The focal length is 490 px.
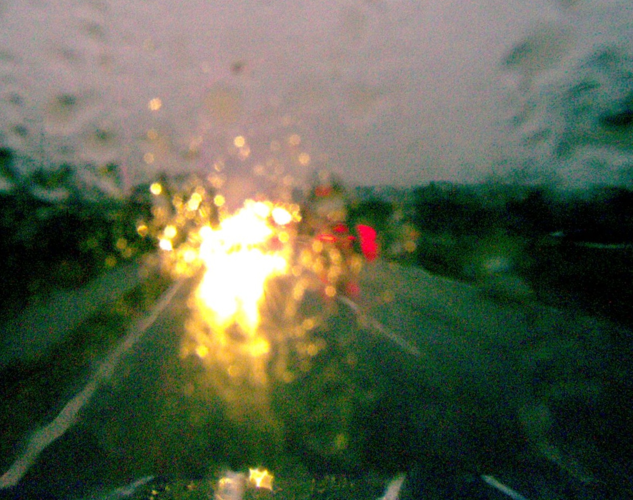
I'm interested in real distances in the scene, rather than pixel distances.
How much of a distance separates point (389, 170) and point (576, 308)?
10.5m

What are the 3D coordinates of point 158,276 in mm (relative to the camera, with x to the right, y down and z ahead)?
(-5163, 900, 15489)

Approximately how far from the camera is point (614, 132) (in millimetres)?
18767

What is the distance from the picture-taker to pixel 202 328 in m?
7.54

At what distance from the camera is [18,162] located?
165 feet

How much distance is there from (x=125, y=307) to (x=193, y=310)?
1982 millimetres

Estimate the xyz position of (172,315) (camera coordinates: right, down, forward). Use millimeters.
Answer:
(-2591, 1170, 8562)

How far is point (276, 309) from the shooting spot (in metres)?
9.09

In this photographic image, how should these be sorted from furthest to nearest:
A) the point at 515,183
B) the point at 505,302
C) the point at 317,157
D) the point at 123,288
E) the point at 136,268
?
the point at 515,183
the point at 136,268
the point at 123,288
the point at 505,302
the point at 317,157

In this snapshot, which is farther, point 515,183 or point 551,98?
point 515,183

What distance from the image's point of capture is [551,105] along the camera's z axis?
17.9 metres

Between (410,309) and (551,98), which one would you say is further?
(551,98)

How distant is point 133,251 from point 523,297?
20.6m

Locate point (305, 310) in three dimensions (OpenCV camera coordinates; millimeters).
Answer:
(-262, 1082, 9080)

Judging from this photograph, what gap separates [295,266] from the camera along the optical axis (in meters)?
16.9

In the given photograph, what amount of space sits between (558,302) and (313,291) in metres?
5.69

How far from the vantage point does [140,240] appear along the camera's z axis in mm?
29274

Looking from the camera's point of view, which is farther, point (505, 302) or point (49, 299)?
point (49, 299)

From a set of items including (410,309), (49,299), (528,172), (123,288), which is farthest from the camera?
(528,172)

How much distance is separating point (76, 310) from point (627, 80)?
17.8 m

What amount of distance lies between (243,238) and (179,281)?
40.4 feet

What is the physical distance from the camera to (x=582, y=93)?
699 inches

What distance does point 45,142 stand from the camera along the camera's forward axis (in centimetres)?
4584
